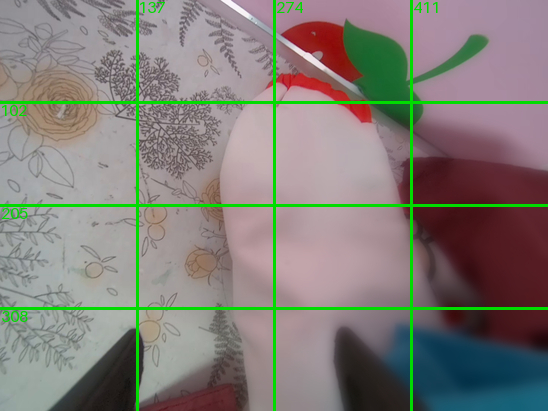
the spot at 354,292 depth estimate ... 14.0 cm
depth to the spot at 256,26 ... 19.5 cm
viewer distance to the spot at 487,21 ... 17.5 cm
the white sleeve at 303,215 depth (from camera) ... 14.5 cm
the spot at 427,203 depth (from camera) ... 18.2 cm
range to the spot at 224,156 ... 16.4 cm
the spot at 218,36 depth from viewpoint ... 17.4 cm
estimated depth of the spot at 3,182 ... 11.0 cm
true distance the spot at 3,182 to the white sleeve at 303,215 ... 15.9 cm
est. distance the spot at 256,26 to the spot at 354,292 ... 19.1 cm
